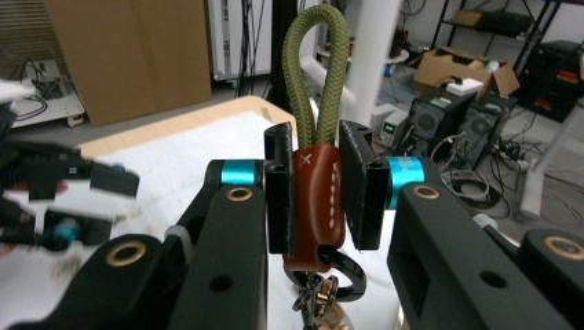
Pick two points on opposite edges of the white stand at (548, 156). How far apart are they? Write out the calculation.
Actual span ≈ 49.8 cm
Opposite edges: (522, 215), (567, 116)
Span in the image = sqrt((567 - 522)^2 + (215 - 116)^2) = 109 px
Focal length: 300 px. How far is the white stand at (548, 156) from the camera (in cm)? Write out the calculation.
Distance = focal length * actual span / span in the image = 300 * 49.8 / 109 = 137.1 cm
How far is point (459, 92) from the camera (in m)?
1.50
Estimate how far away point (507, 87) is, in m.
2.14
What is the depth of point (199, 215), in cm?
7.7
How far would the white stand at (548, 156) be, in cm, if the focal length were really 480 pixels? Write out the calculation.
Distance = focal length * actual span / span in the image = 480 * 49.8 / 109 = 219.3 cm
